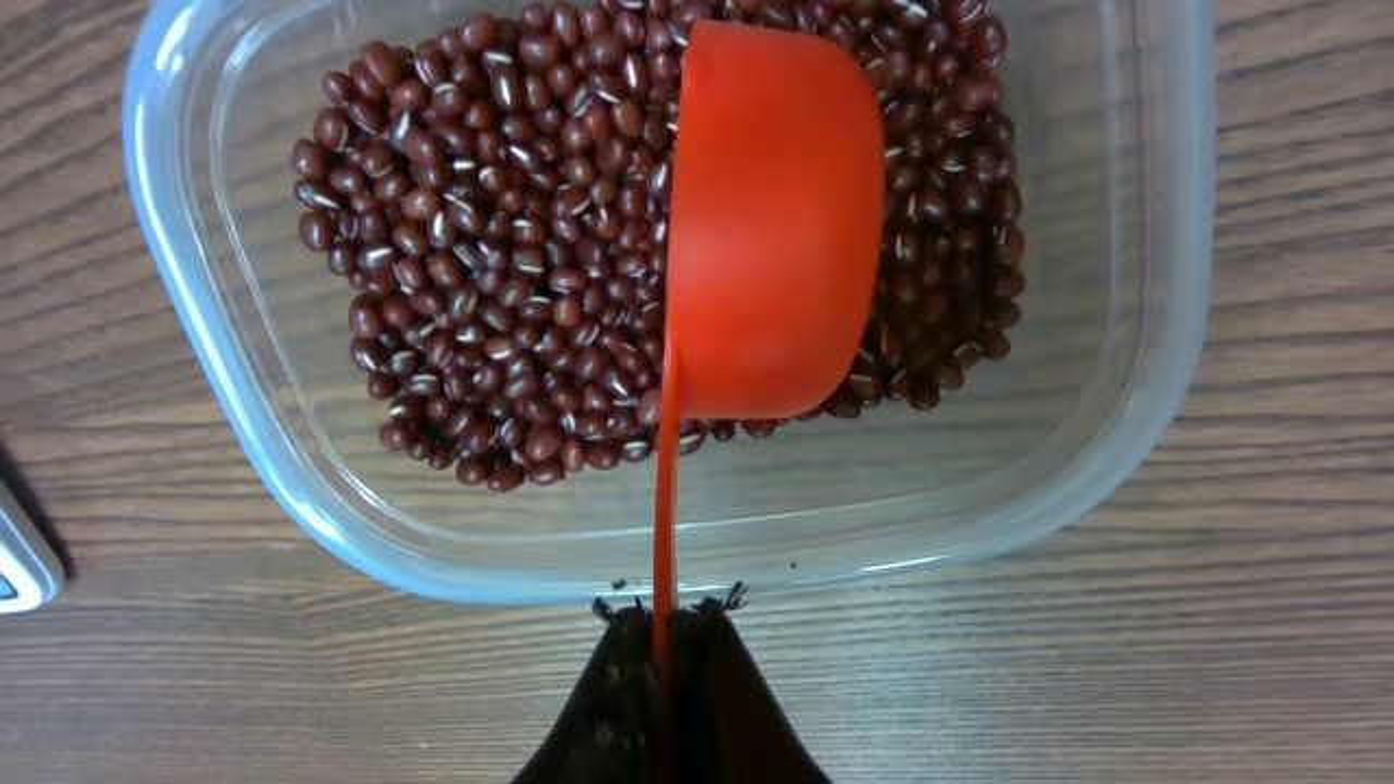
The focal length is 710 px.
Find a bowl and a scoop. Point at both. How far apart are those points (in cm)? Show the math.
Bowl: at (907, 488), depth ≈ 19.0 cm
Scoop: at (780, 149), depth ≈ 9.4 cm
Offset across the image ≈ 7.5 cm
Depth offset = 19.0 - 9.4 = 9.6 cm
Distance = √(offset across the image² + depth offset²) = √(7.5² + 9.6²) = 12.2 cm
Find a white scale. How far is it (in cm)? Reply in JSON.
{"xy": [35, 565], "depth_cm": 24.4}
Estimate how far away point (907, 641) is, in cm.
20.7
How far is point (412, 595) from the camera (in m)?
0.234
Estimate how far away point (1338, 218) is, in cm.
15.0
